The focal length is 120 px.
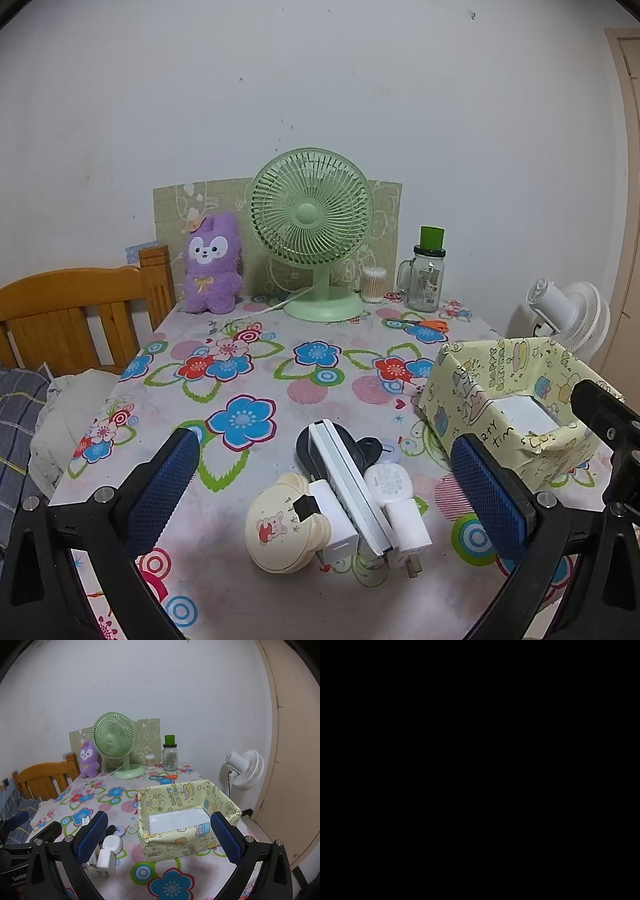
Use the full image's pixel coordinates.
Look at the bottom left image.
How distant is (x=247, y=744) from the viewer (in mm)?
784

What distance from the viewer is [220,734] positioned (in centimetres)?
73.6

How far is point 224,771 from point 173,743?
1.697 ft

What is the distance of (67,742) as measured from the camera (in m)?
0.628

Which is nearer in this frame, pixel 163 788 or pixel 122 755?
pixel 163 788

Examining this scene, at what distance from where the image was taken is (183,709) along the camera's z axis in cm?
65.3

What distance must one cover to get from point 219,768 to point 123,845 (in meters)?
0.825

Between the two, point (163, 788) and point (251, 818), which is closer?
point (163, 788)

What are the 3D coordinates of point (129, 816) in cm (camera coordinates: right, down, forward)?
(-8.9, 11.8, 35.0)

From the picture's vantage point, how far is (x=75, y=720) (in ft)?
1.905

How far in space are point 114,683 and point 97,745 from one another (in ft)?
1.296

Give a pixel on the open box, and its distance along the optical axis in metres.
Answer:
(188, 815), 0.327 metres

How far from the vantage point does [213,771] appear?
84.2 cm

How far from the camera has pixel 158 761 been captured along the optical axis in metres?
0.768

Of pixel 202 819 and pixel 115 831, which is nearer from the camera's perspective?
pixel 115 831

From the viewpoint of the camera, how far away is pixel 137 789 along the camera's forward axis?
1.635ft

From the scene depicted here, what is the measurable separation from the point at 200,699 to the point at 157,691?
10.62 inches

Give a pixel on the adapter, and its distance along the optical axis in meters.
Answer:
(106,860), 0.177 meters

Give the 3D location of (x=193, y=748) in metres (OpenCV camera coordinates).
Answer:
(0.220, -0.183, 0.758)
